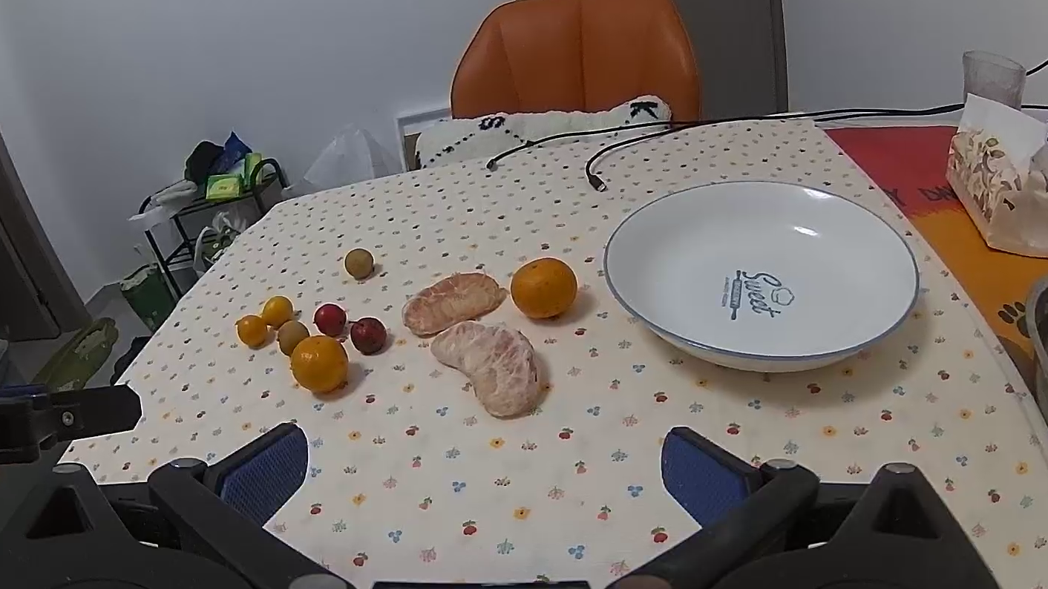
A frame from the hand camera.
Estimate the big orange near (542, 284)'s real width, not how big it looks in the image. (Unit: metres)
~0.04 metres

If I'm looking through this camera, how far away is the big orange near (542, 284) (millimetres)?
~357 millimetres

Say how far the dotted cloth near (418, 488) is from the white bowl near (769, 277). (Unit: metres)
~0.27 metres

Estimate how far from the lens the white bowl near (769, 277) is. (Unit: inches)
~14 inches

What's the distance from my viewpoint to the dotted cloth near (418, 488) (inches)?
~11 inches

